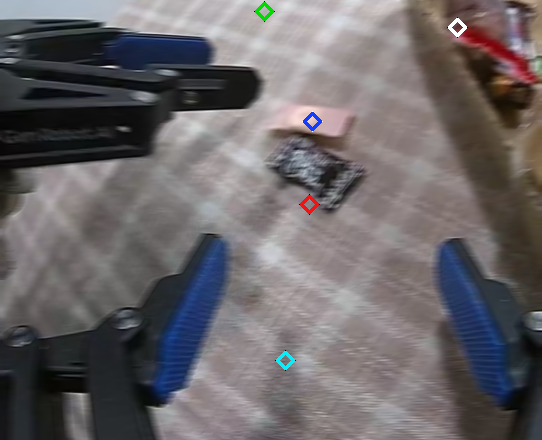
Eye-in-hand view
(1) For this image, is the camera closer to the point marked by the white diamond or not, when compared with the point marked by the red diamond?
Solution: Yes.
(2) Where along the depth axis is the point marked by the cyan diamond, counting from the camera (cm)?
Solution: 18.8 centimetres from the camera.
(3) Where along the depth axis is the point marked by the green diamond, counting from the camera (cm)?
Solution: Looks like 26.8 centimetres.
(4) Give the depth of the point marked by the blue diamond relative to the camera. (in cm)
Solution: 21.1 centimetres from the camera.
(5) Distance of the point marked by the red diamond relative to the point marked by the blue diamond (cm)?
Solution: About 4.7 centimetres apart.
